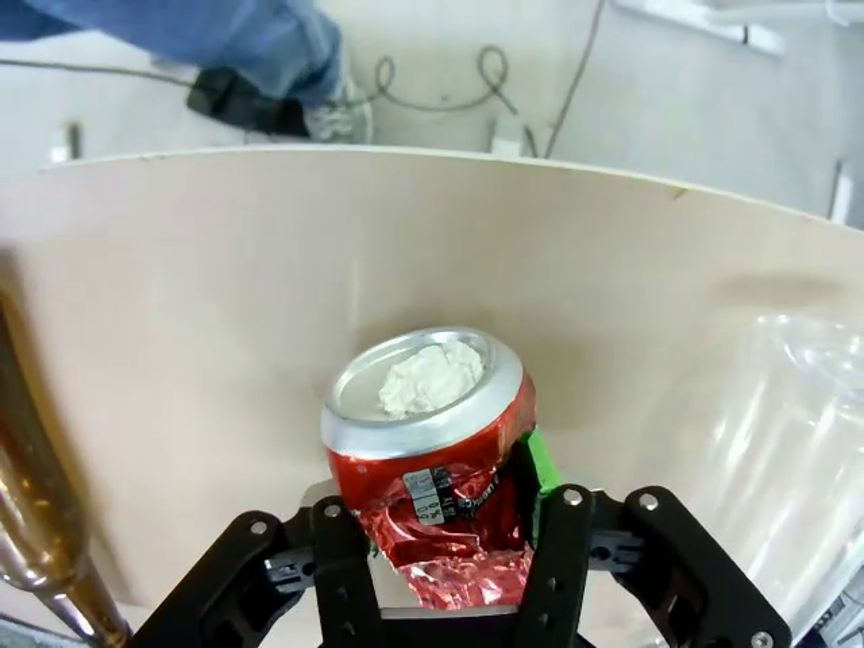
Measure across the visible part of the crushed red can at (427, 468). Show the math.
Actual span: about 4.3 cm
Opposite edges: (331, 468), (501, 468)
Span in pixels = 501 - 331 = 170 px
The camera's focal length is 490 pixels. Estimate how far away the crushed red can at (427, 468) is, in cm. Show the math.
Distance from the camera = focal length * actual span / span in pixels = 490 * 4.3 / 170 = 12.4 cm
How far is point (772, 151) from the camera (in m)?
0.918
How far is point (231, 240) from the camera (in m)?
0.124
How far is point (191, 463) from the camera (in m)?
0.155
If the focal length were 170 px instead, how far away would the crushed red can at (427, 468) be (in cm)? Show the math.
Distance from the camera = focal length * actual span / span in pixels = 170 * 4.3 / 170 = 4.3 cm
